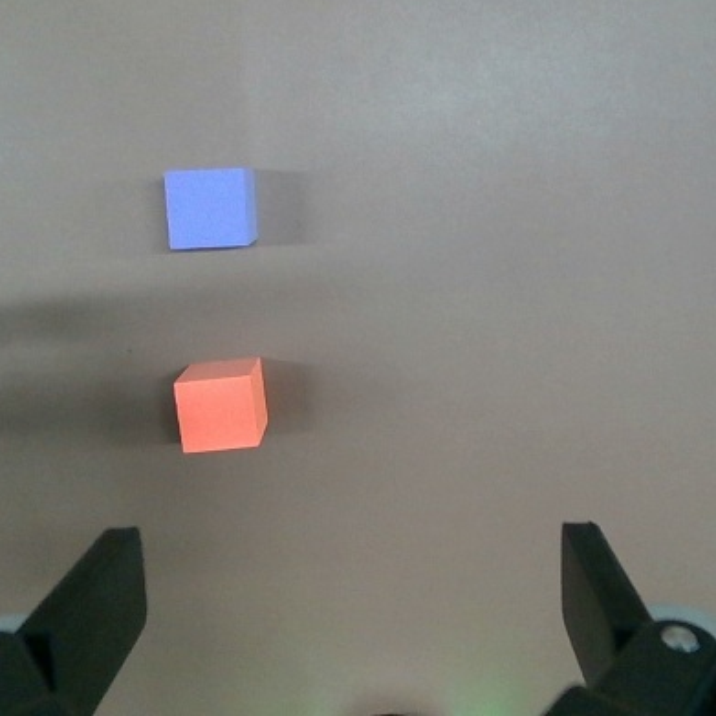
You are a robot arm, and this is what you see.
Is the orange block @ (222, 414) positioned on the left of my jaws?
Yes
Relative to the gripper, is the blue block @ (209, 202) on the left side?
Yes
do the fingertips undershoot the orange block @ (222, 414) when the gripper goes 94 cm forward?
No
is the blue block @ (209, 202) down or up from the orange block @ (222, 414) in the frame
Up
